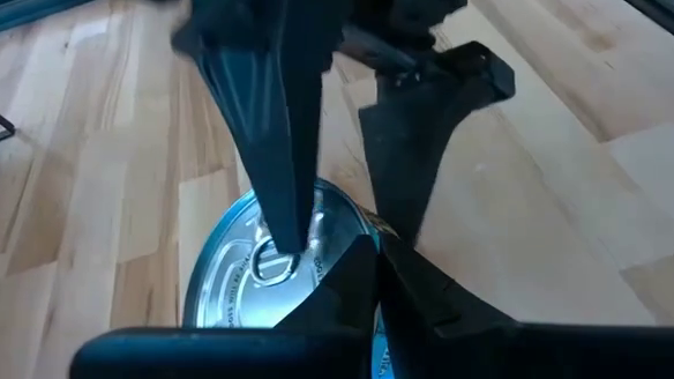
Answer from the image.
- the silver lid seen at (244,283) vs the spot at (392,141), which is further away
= spot at (392,141)
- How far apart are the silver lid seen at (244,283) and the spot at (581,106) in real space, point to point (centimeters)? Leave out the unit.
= 23.0
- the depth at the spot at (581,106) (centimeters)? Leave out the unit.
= 23.4
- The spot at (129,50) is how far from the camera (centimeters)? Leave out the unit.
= 38.6
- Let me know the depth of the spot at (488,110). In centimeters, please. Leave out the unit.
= 24.8
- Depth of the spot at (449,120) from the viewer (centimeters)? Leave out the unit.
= 15.5
